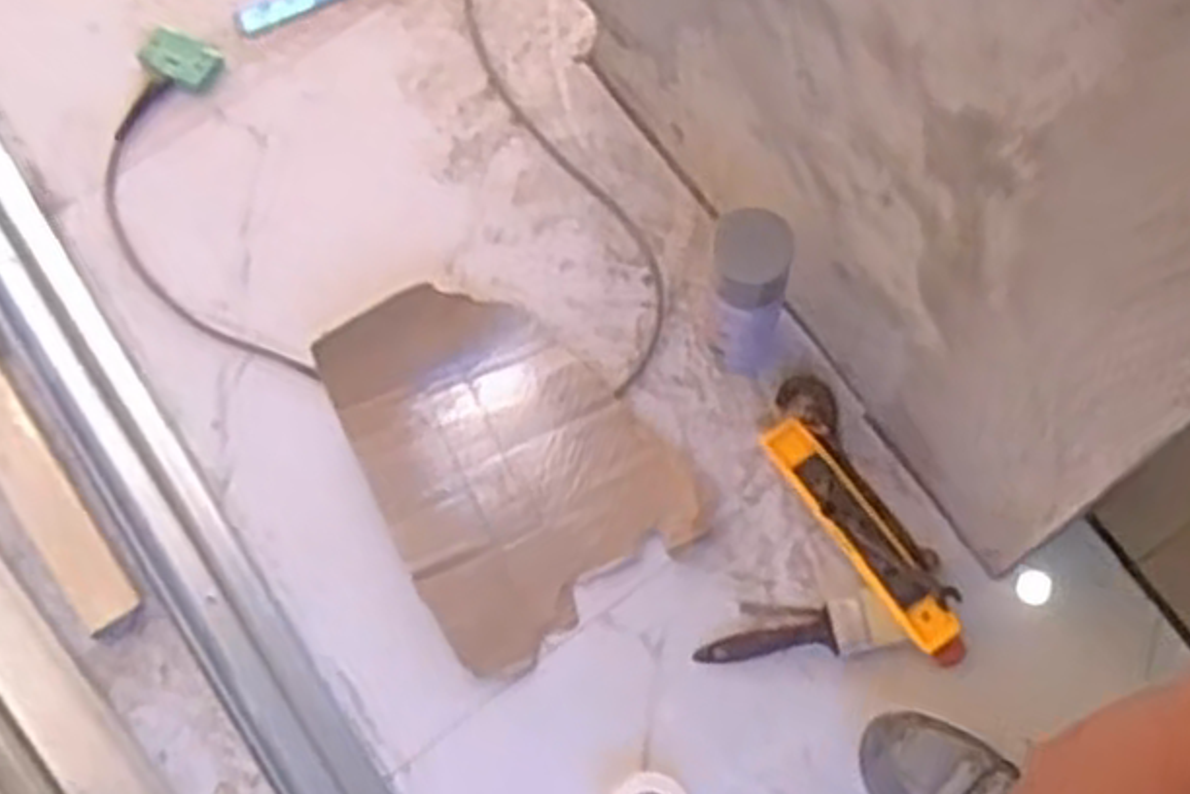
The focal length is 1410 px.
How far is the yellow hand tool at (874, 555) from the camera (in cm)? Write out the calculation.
Edges: (772, 419), (962, 656)
Real size across the line of sight ≈ 25.4 cm
Apparent size = sqrt((962 - 772)^2 + (656 - 419)^2) = 304 px
Depth = focal length * real size / apparent size = 1410 * 25.4 / 304 = 117.8 cm
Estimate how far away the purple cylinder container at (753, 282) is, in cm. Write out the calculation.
Edges: (759, 207), (742, 377)
Real size across the line of sight ≈ 14.0 cm
Apparent size = sqrt((759 - 742)^2 + (377 - 207)^2) = 171 px
Depth = focal length * real size / apparent size = 1410 * 14.0 / 171 = 115.4 cm
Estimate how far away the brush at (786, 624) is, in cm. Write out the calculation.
Edges: (693, 652), (902, 632)
Real size across the line of sight ≈ 17.3 cm
Apparent size = sqrt((902 - 693)^2 + (652 - 632)^2) = 210 px
Depth = focal length * real size / apparent size = 1410 * 17.3 / 210 = 116.2 cm
